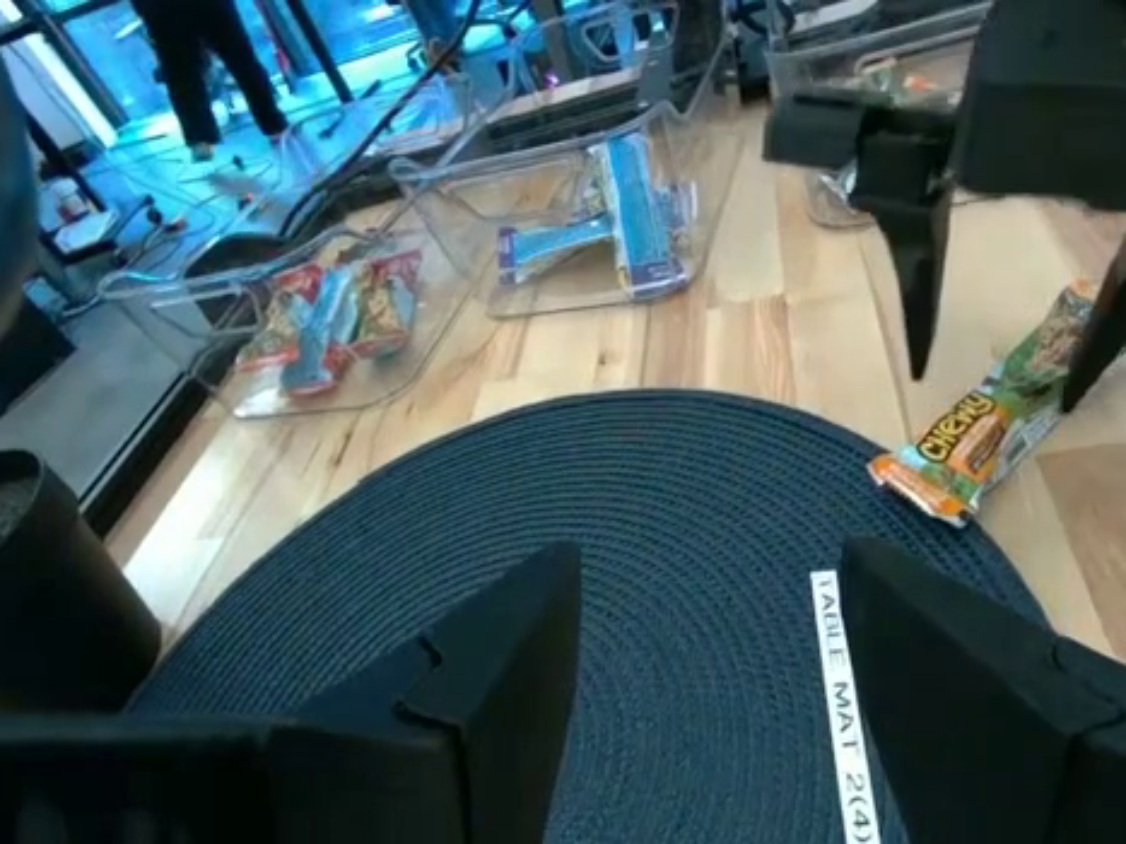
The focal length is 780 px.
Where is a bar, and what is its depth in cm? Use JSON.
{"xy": [1021, 396], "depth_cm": 29.3}
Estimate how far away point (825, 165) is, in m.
0.259
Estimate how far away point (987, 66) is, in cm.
18.6
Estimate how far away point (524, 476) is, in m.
0.373
